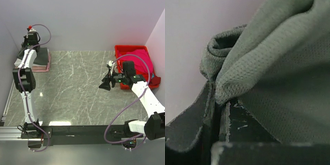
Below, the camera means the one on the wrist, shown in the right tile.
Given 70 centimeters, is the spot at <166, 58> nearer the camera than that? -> Yes
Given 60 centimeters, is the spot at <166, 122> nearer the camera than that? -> Yes
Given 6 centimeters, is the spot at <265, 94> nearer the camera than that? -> No
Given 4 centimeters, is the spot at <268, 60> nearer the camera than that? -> No
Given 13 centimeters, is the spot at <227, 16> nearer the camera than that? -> No
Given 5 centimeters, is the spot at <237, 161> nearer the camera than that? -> Yes
